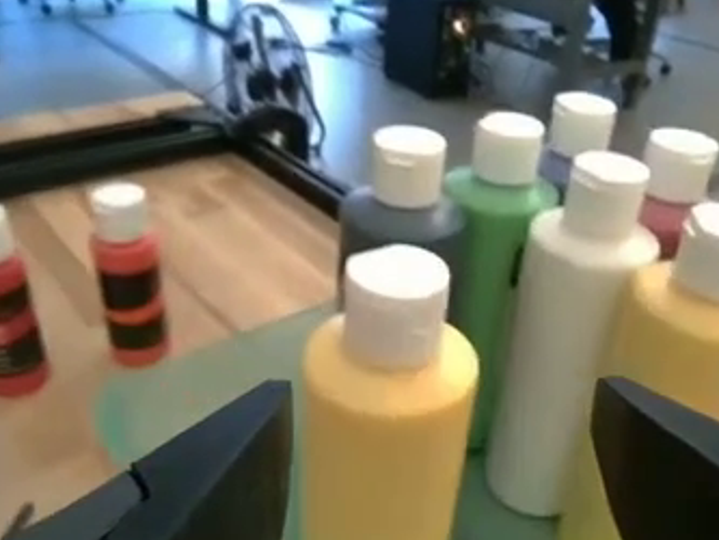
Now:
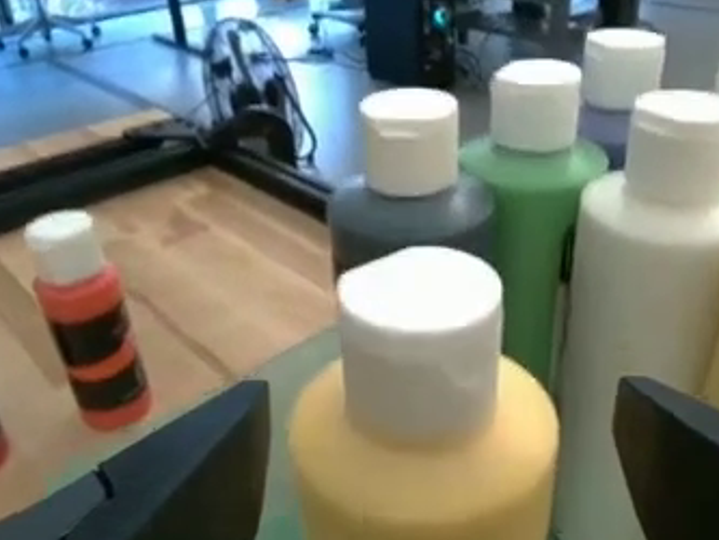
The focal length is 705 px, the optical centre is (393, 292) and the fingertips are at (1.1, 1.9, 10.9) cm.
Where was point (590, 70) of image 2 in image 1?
[554, 124]
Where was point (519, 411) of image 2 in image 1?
[453, 357]
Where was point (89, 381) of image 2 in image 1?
[124, 324]
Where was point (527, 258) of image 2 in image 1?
[486, 264]
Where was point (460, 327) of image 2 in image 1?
[420, 298]
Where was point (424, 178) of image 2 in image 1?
[414, 196]
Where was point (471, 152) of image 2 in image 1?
[455, 179]
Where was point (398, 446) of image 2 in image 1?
[372, 368]
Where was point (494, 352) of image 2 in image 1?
[440, 317]
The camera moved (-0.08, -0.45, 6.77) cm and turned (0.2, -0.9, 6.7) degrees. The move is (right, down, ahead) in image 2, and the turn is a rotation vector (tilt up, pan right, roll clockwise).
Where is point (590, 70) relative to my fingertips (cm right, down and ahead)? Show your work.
Same point in image 1: (554, 124)
Lens distortion: small
Corrected for the turn = (554, 124) rotated by (-0.2, 0.9, -6.7) degrees = (545, 108)
Disparity in x = 545 − 590 = -45 px
Pixels from centre = 545 − 393 = 152 px
Depth = (focal length × move right − pixels from centre × move ahead) / disparity = (705 × (-0.08) − 152 × 6.77) / (-45) = (-56.4 − 1029.04) / (-45) = -1085.44 / (-45) = 24.1 cm
Right of the camera = (x − centre x) × depth / focal length = (590 − 393) × 24.1 / 705 = 6.7 cm
Down from the camera = (y − centre y) × depth / focal length = (70 − 292) × 24.1 / 705 = -7.6 cm
From the fingertips = (right, down, depth) − fingertips = (6.7, -7.6, 24.1) − (1.1, 1.9, 10.9) = (5.6, -9.5, 13.2) cm
Between the fingers? no
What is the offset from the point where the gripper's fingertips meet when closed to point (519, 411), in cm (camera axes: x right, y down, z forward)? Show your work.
Same point in image 1: (453, 357)
Lens distortion: small
Corrected for the turn = (453, 357) rotated by (-0.2, 0.9, -6.7) degrees = (472, 351)
Disparity in y = 351 − 411 = -60 px
Pixels from centre = 351 − 292 = 59 px
Depth = (focal length × move down − pixels from centre × move ahead) / disparity = (705 × (-0.45) − 59 × 6.77) / (-60) = (-317.25 − 399.43) / (-60) = -716.68 / (-60) = 11.9 cm
Right of the camera = (x − centre x) × depth / focal length = (519 − 393) × 11.9 / 705 = 2.1 cm
Down from the camera = (y − centre y) × depth / focal length = (411 − 292) × 11.9 / 705 = 2.0 cm
From the fingertips = (right, down, depth) − fingertips = (2.1, 2.0, 11.9) − (1.1, 1.9, 10.9) = (1.0, 0.1, 1.0) cm
Between the fingers? maybe
